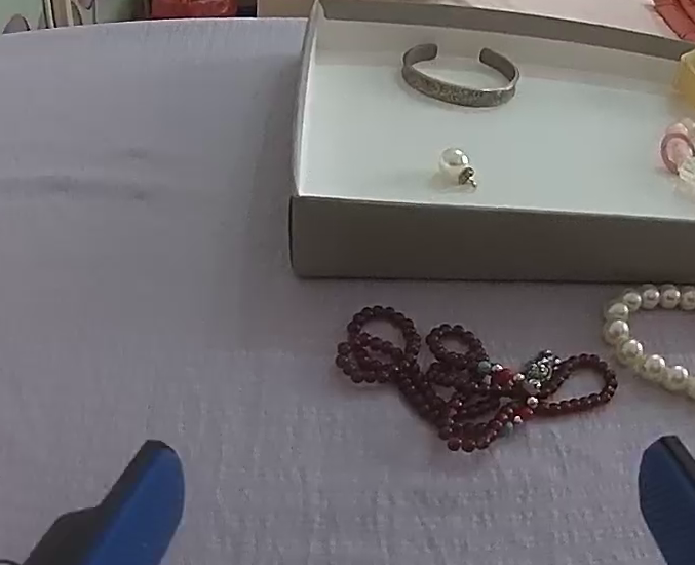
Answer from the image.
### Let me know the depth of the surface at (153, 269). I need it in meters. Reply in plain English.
In this image, the depth of the surface at (153, 269) is roughly 0.225m.

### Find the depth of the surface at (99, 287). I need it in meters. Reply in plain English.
The camera sees the surface at (99, 287) at a depth of 0.217m.

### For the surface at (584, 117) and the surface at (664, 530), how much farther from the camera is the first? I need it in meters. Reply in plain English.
Along the optical axis, the surface at (584, 117) is offset behind the surface at (664, 530) by 0.230m.

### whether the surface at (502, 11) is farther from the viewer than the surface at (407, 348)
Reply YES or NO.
YES.

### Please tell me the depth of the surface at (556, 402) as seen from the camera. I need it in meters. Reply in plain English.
In this image, the depth of the surface at (556, 402) is roughly 0.185m.

